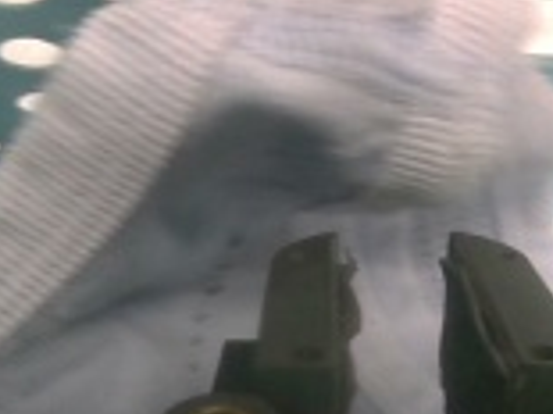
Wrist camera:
- the spot at [51, 201] depth (from camera): 84 millimeters
- sensor-to-spot at [240, 55] distance: 82 millimeters
- the spot at [240, 55]–the spot at [51, 201] distance: 25 millimeters
- sensor-to-spot at [490, 80] distance: 92 millimeters
- the spot at [112, 58] observed depth: 81 millimeters
